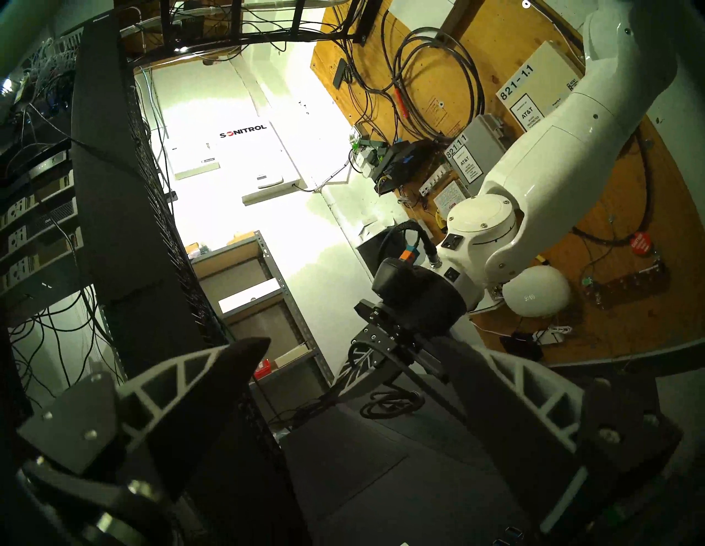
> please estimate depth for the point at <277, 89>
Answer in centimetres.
I'd estimate 225.3cm.
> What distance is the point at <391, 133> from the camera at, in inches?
The camera is 58.7in from the point at <391, 133>.
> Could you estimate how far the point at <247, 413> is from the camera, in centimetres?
The point at <247, 413> sits about 52.2cm away.
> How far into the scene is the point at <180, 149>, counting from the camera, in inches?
Maybe 74.9in.
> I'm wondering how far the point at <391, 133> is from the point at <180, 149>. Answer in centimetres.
Somewhere around 162.3cm.
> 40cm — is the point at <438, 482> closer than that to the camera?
Yes
